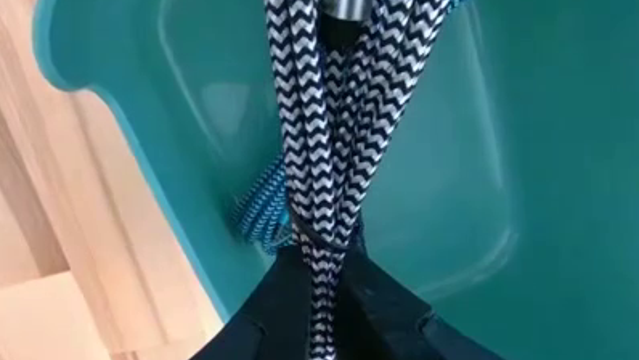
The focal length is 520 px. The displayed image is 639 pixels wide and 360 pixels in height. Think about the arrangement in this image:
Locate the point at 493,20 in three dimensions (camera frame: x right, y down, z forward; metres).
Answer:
(0.064, -0.059, 0.201)

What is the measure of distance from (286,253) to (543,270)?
6.82 inches

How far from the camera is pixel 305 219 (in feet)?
0.302

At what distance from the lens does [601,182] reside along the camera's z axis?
18.9cm

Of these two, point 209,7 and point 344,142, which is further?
point 209,7

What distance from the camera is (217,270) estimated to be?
0.180 meters

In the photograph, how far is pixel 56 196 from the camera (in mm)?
205

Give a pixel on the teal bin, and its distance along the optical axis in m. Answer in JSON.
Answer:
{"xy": [582, 256], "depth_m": 0.217}

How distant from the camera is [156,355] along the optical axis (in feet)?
0.805

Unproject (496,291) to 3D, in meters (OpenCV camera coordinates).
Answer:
(0.081, 0.051, 0.248)

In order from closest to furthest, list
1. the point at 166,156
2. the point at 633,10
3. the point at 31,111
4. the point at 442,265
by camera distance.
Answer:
the point at 633,10 → the point at 166,156 → the point at 31,111 → the point at 442,265

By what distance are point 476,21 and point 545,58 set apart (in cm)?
3.3

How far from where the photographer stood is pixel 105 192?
8.23 inches

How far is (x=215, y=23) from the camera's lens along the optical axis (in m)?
0.190

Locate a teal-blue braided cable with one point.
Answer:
(264,214)

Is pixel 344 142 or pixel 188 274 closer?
pixel 344 142

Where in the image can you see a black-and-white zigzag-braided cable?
(315, 95)

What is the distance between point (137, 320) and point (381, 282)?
0.592 feet

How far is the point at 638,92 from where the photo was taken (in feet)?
0.513

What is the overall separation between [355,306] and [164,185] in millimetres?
96
